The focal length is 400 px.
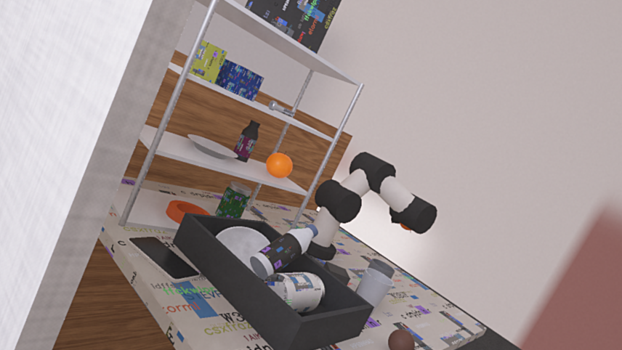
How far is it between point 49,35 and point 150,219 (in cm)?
71.2

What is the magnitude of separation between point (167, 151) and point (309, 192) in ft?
1.429

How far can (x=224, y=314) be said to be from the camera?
2.345 ft

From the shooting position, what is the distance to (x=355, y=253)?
4.896ft

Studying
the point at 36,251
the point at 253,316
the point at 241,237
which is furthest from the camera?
the point at 241,237

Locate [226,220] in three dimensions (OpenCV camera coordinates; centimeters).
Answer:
(-20.5, 11.0, 96.6)

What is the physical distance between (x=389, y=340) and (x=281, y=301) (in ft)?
1.019

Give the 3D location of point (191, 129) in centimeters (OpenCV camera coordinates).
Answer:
(-37.0, -14.0, 123.8)

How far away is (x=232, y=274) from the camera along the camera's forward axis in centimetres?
76.7

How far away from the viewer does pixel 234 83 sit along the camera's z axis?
94.8 centimetres

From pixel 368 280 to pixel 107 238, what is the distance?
59.3cm

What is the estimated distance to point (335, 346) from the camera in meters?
0.789

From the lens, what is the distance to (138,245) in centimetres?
79.2

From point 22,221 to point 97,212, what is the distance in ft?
0.215

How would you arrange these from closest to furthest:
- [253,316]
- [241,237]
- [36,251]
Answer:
[36,251] → [253,316] → [241,237]

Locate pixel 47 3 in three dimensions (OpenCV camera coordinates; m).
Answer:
(-0.189, -0.123, 0.286)

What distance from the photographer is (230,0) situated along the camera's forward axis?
81.1 centimetres

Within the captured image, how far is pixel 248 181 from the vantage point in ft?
4.923

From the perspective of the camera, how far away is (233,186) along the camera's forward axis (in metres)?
1.127

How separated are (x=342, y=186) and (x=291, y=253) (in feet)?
1.543

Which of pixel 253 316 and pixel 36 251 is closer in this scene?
pixel 36 251
